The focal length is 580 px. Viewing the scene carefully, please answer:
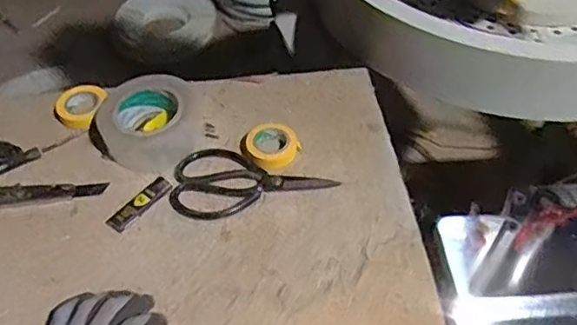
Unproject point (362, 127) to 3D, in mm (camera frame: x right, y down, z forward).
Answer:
(94, -44, 733)

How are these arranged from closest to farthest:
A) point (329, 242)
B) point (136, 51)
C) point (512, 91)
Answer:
point (329, 242)
point (512, 91)
point (136, 51)

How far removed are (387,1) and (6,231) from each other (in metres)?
0.57

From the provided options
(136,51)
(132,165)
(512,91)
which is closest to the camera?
(132,165)

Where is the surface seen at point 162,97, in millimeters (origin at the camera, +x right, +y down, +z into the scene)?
(-160, -82, 734)

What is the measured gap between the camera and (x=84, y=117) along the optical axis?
2.502 feet

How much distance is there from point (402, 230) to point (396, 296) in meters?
0.08

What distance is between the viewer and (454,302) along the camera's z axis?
590 millimetres

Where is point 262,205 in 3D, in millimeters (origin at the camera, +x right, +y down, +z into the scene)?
(-29, 49, 661)

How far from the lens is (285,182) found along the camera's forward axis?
673 mm

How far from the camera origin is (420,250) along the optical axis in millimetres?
619

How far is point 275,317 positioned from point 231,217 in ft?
0.44

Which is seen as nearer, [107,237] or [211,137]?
[107,237]

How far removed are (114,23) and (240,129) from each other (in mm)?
1636

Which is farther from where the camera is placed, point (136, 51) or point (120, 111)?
point (136, 51)

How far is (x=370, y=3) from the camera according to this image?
806 millimetres

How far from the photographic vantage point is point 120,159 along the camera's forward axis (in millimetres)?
700

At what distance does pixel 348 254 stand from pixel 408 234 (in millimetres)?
69

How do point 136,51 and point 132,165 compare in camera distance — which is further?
point 136,51

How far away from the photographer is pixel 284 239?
0.63m

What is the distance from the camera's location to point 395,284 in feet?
1.95

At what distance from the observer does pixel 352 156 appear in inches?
27.79

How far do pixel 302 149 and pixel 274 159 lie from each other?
38 millimetres
